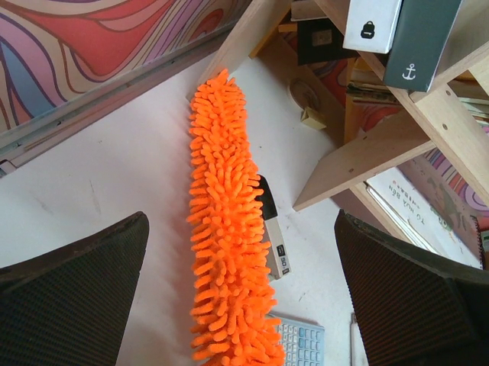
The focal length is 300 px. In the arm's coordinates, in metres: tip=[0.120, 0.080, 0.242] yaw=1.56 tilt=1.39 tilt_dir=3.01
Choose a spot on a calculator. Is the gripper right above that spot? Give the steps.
Calculator: pixel (302, 338)
Going straight down, the gripper lands at: (124, 282)
Offset right in the picture ≈ 0.240 m
Offset up in the picture ≈ -0.056 m
Picture right, in the arm's axes = (cos(yaw), sin(yaw)) = (cos(1.56), sin(1.56)) = (0.011, 1.000)
Picture up, in the arm's axes = (-sin(yaw), cos(yaw)) = (-1.000, 0.011)
Move = offset right · picture right + offset up · picture up = 0.240 · (0.011, 1.000) + (-0.056) · (-1.000, 0.011) = (0.059, 0.239) m
New position = tip + move = (0.120, 0.080) + (0.059, 0.239) = (0.179, 0.319) m
Distance to move = √(0.059² + 0.239²) = 0.246 m
Lined up (within 0.02 m)? 0.246 ≥ 0.02, so no
